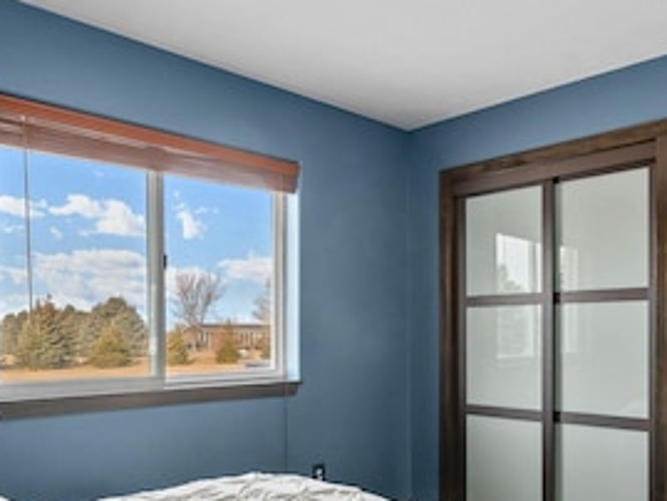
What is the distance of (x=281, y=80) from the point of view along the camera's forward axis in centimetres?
365

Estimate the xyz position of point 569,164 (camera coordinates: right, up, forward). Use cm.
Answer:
(131, 45, 360)

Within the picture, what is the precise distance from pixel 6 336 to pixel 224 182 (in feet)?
4.12

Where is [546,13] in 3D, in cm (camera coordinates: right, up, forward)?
(91, 97, 287)

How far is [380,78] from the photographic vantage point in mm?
3587

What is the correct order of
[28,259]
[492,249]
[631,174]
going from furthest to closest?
1. [492,249]
2. [631,174]
3. [28,259]

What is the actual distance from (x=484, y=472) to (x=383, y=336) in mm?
1061

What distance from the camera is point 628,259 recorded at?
3.31 metres

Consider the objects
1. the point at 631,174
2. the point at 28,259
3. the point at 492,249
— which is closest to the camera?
the point at 28,259

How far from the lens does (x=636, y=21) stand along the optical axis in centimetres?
290

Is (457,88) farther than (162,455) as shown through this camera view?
Yes

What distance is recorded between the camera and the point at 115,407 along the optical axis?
291cm

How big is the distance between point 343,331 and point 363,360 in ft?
0.79

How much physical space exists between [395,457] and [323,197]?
1.69 meters

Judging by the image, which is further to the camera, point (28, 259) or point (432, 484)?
point (432, 484)

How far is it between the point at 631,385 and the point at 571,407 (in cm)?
37

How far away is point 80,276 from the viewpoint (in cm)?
298

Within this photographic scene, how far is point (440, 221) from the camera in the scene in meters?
4.18

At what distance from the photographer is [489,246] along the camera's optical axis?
3.98 meters

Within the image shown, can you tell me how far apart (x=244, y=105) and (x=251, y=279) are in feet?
2.95

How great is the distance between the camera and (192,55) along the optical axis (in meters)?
3.37

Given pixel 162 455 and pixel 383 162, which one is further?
pixel 383 162

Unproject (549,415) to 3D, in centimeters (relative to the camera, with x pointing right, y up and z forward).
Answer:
(124, -95, 353)
